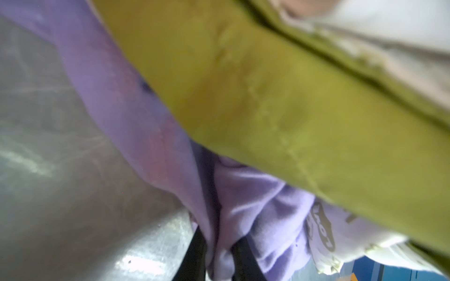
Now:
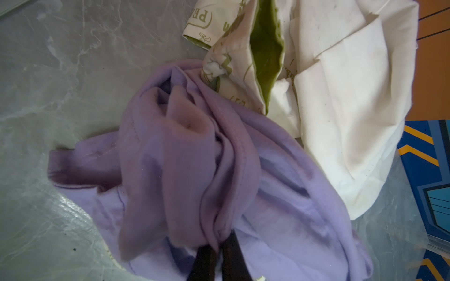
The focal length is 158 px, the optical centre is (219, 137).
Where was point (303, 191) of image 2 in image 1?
moved
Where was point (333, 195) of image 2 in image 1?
moved
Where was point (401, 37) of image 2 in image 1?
out of view
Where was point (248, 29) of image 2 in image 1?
moved
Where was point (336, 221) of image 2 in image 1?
moved
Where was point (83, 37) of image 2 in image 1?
out of view
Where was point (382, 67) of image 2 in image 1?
out of view
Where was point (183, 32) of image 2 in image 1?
out of view
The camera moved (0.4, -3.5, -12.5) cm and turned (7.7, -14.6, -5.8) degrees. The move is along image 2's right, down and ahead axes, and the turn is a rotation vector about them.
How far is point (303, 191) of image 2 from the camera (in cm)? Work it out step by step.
Same point in image 1: it moved, so can't triangulate
Depth by eye ≈ 10.6 cm
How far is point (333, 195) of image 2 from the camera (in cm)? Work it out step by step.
Same point in image 1: it moved, so can't triangulate
Depth by eye ≈ 10.7 cm
